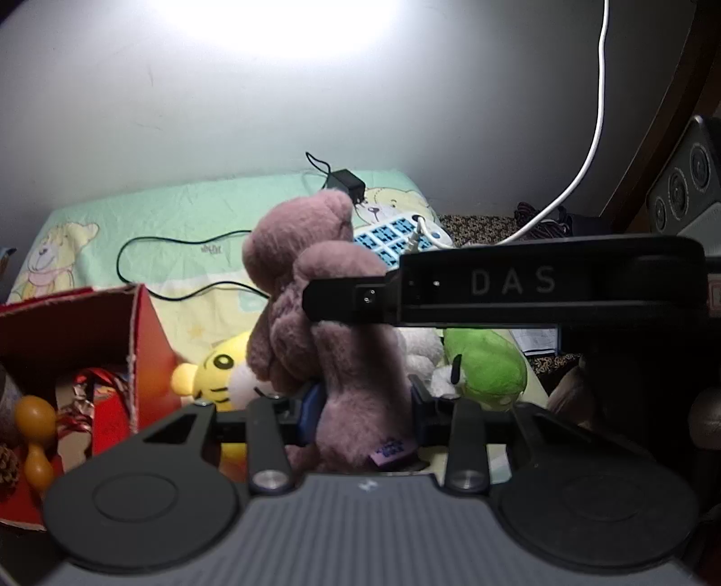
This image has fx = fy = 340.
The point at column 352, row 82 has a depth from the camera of 50.6 centimeters.
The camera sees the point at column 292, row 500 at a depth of 5.3 centimeters.
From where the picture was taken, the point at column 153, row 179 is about 50.0 centimeters away.
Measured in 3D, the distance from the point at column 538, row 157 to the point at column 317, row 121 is 60.5 centimeters.
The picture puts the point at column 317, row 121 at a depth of 54.5 centimeters.
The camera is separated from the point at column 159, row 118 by 42.3 centimeters.
